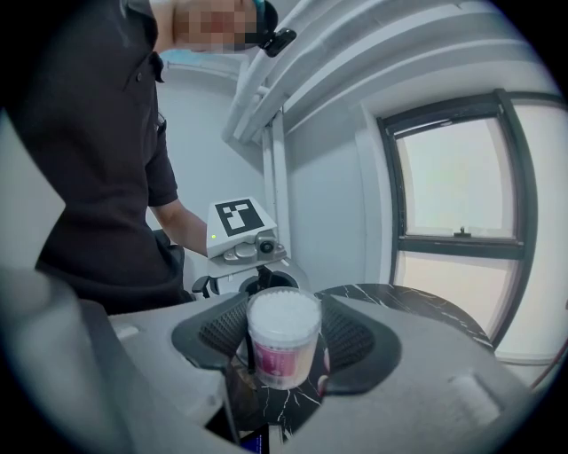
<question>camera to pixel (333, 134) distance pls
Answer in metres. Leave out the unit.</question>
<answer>0.765</answer>
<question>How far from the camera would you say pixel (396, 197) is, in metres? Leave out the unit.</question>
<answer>0.707</answer>
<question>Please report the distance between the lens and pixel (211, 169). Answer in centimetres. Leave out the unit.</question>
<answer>112.5</answer>
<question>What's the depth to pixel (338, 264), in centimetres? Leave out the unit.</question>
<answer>86.7</answer>
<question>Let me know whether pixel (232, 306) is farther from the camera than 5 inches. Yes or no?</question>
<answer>No.</answer>
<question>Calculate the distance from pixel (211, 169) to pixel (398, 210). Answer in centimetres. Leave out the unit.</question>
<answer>155.6</answer>
